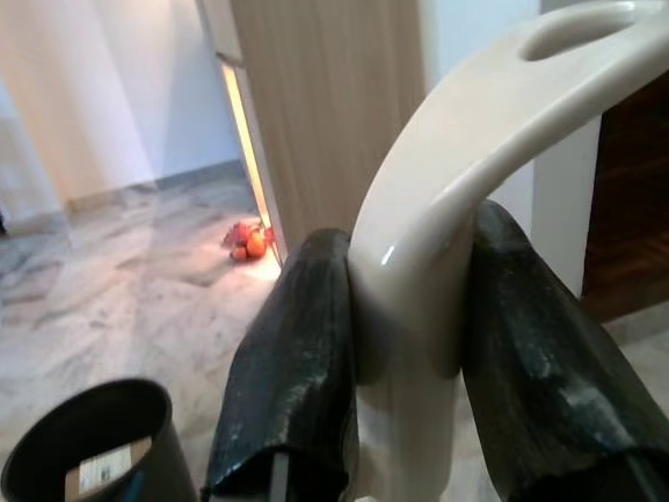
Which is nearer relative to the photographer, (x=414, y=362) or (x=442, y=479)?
(x=414, y=362)

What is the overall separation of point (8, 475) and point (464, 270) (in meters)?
1.05

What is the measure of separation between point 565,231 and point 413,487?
0.97 metres

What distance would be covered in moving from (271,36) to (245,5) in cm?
8.2

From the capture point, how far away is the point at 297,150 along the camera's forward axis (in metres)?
1.17

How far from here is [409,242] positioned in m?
0.07

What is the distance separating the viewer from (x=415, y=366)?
7.7cm

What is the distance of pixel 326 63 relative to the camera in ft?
3.61

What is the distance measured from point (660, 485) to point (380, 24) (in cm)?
117.4

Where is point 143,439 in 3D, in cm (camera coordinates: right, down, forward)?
(-39.9, 39.4, 98.2)

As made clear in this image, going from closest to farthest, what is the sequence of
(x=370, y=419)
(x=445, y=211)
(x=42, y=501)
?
(x=445, y=211) → (x=370, y=419) → (x=42, y=501)

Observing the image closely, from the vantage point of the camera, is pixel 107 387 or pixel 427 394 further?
pixel 107 387

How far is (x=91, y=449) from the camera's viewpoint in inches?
37.96

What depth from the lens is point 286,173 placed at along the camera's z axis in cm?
119.4

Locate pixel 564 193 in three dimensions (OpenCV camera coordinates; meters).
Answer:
(0.452, -0.114, 0.916)

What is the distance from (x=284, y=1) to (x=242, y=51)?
5.52 inches

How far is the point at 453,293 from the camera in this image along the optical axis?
0.07m

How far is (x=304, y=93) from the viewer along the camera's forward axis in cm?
111.6

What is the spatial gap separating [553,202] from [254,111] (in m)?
0.70

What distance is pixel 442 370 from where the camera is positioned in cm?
8.0

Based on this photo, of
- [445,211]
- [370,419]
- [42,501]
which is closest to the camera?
[445,211]

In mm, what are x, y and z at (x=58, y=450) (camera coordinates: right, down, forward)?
(-537, 388, 919)
